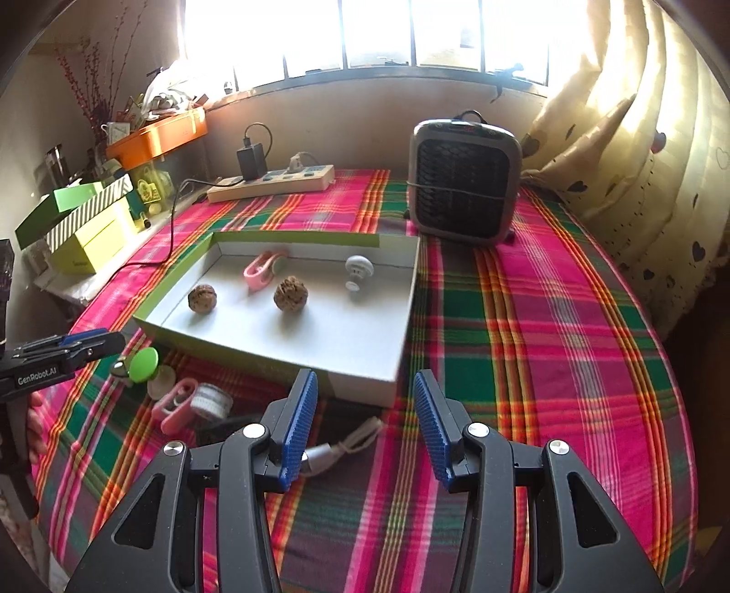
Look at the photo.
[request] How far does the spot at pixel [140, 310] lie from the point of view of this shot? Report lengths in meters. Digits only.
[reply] 0.204
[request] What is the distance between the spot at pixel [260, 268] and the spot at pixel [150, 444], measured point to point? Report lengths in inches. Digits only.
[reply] 7.4
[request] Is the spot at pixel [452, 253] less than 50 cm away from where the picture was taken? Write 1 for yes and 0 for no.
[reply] 1
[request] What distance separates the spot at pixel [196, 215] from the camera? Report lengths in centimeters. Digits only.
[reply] 44.5
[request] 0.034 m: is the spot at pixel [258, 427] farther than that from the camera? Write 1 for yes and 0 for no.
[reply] 1
